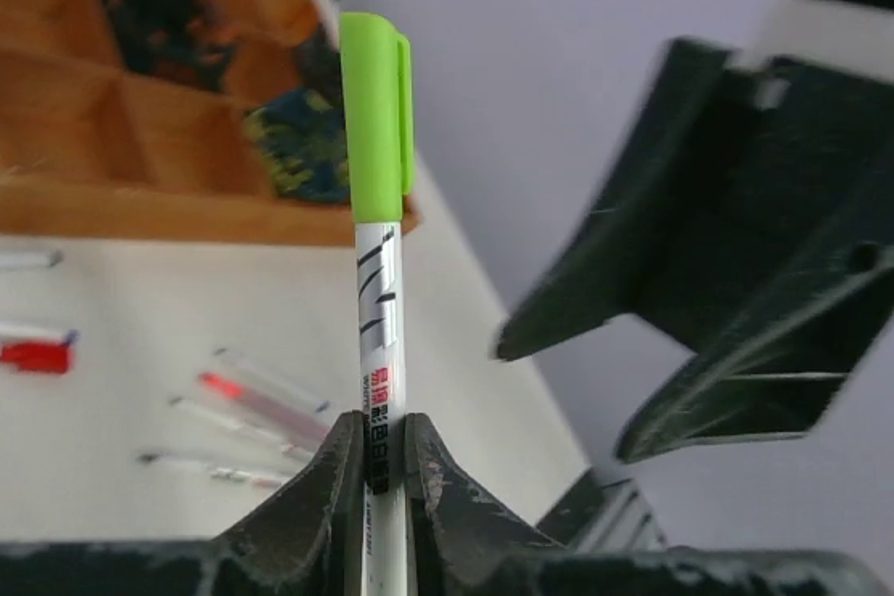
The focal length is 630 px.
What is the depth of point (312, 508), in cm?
8.9
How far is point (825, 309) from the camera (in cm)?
18.4
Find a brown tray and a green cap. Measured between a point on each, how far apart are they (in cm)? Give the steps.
Brown tray: pixel (68, 143), depth ≈ 38.0 cm
Green cap: pixel (375, 50), depth ≈ 12.5 cm
Difference across the image ≈ 20.6 cm
Depth difference = 38.0 - 12.5 = 25.5 cm
Total distance = sqrt(difference across the image^2 + depth difference^2) = sqrt(20.6^2 + 25.5^2) = 32.8 cm
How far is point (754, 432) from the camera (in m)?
0.20
